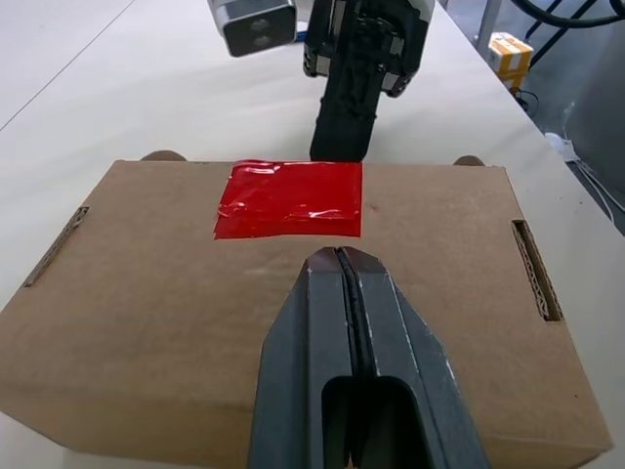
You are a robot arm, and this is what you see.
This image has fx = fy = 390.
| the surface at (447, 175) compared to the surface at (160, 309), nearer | the surface at (160, 309) |
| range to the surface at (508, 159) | 25.6 cm |
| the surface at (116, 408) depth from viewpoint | 9.0 cm |
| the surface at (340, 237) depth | 11.6 cm |
